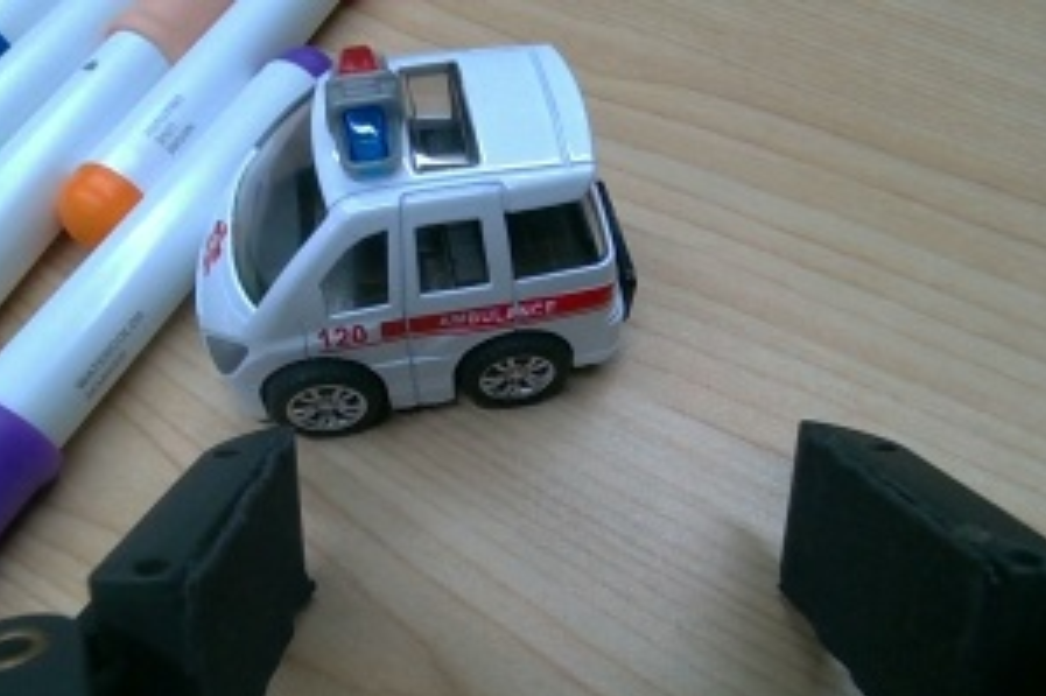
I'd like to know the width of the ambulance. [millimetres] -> about 55 mm
